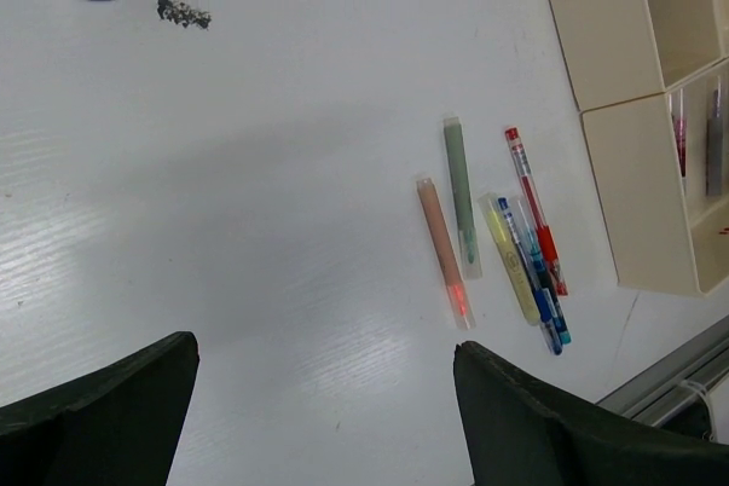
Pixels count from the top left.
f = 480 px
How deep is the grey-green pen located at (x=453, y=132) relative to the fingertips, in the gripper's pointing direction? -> 22.4 cm
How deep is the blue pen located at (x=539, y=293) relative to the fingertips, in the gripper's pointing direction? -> 17.0 cm
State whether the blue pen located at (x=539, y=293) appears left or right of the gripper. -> right
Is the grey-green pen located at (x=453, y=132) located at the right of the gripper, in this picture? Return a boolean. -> true
